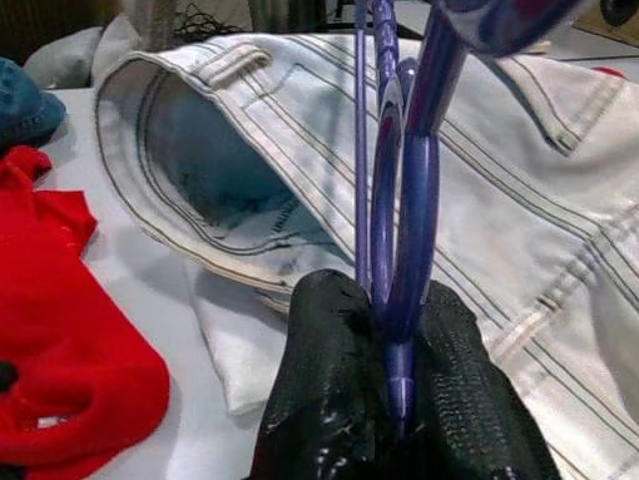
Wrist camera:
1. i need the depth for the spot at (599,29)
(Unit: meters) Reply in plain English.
Measured from the camera, the spot at (599,29) is 0.961m away.
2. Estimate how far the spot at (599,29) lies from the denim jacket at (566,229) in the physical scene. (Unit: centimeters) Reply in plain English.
The real-world distance between the denim jacket at (566,229) and the spot at (599,29) is approximately 93.3cm.
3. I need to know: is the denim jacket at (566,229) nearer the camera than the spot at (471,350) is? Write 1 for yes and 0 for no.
0
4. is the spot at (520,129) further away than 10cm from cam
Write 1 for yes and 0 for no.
1
